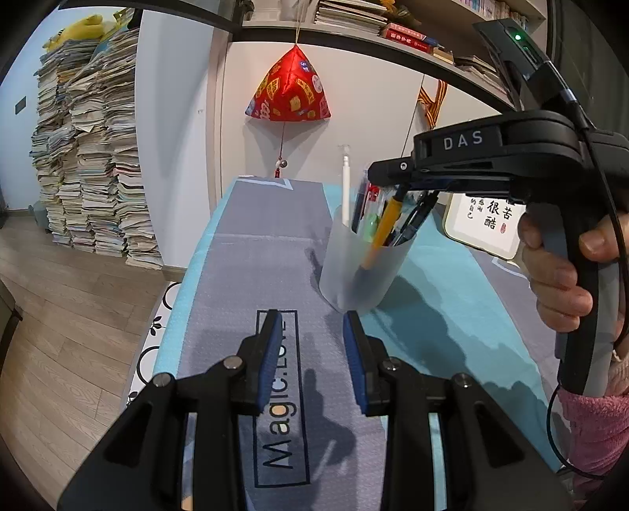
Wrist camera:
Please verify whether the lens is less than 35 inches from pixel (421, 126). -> Yes.
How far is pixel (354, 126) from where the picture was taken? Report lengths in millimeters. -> 581 millimeters.
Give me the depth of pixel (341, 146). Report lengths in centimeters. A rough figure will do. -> 62 centimeters.
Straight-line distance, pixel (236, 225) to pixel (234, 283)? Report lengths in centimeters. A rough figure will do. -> 11 centimeters.
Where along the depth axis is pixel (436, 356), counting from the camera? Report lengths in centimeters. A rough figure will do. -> 21 centimeters.
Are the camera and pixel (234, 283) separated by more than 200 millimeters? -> Yes.
